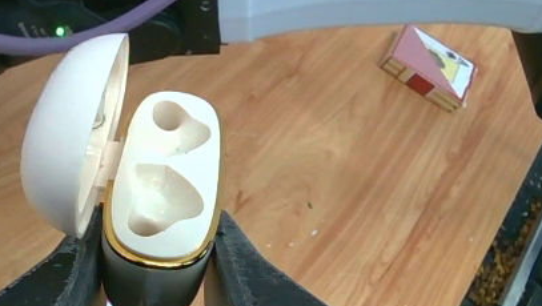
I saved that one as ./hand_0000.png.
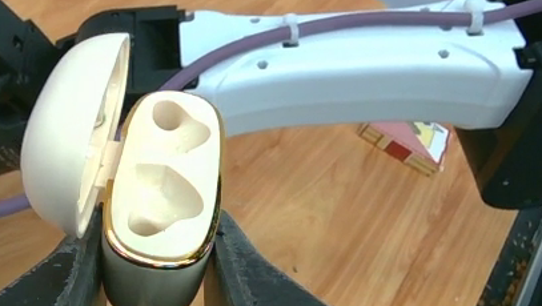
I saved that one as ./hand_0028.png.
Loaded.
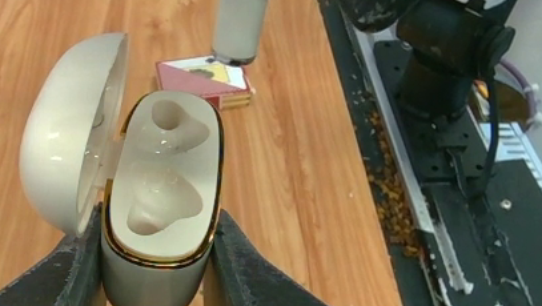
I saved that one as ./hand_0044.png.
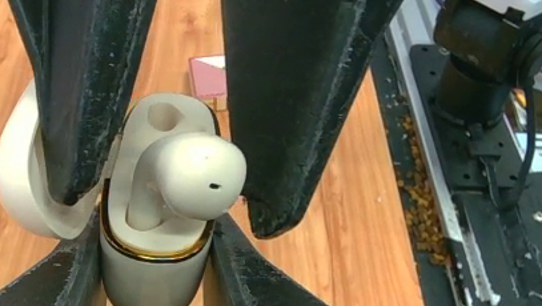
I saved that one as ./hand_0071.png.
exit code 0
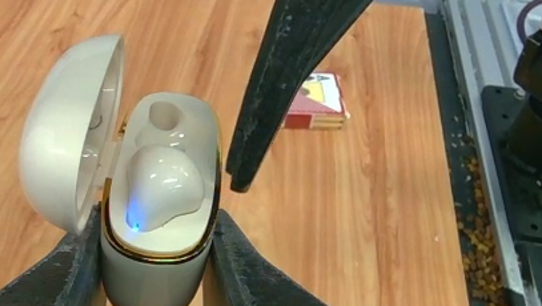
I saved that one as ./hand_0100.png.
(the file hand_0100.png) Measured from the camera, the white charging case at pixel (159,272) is 4.1 inches away.
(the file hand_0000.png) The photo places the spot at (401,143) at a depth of 24.0 inches.
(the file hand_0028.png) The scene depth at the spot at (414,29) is 12.8 inches.
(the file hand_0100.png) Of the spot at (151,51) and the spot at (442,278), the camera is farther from the spot at (151,51).
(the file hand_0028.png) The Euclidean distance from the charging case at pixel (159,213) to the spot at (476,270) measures 22.6 inches.
